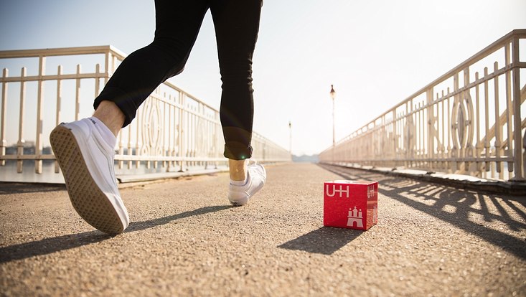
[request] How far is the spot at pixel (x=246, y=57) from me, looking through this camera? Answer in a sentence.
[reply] It's 117.0 cm away.
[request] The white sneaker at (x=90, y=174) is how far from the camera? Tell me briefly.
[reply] Somewhere near 79.9 cm.
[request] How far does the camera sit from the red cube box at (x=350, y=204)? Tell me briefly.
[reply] Roughly 100.5 cm.
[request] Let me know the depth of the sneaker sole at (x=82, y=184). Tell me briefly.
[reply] About 80.1 cm from the camera.
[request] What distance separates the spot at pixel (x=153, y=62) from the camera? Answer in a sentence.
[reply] That's 93.1 cm.
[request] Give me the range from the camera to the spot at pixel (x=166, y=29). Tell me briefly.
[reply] Looks like 100.9 cm.
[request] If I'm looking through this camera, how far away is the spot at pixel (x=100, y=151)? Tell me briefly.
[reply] About 83.2 cm from the camera.
